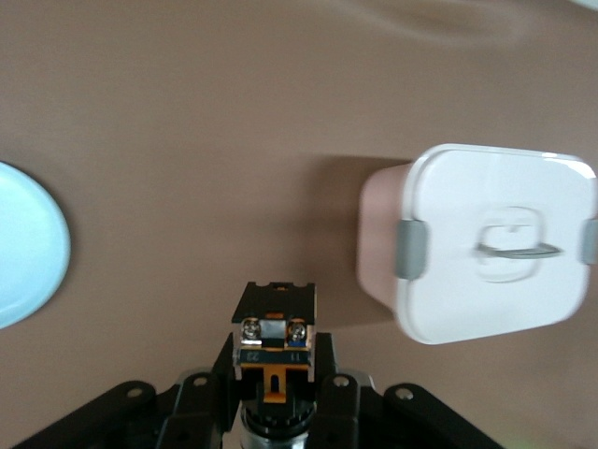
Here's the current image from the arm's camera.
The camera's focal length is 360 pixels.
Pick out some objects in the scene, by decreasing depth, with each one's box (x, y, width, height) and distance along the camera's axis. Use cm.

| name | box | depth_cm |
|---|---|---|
| white lunch box | [358, 144, 240, 200] | 42.2 |
| light blue plate | [0, 163, 70, 165] | 38.9 |

